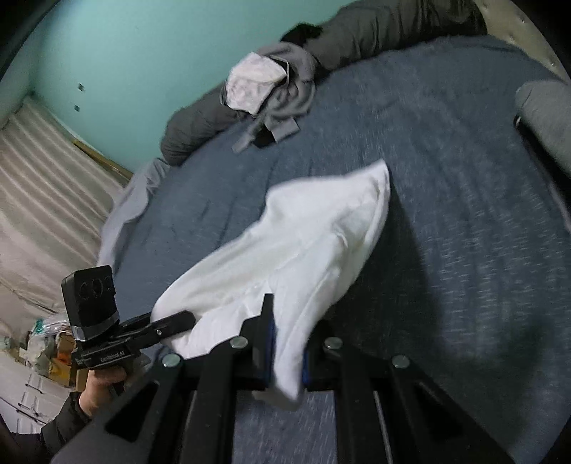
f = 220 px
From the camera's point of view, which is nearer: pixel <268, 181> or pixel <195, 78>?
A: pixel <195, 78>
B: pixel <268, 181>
B
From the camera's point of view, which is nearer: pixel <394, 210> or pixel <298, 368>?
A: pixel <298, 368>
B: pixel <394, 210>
A
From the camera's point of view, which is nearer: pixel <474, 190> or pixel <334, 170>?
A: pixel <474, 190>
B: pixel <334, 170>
A
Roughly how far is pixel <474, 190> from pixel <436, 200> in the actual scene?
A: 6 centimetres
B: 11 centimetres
A
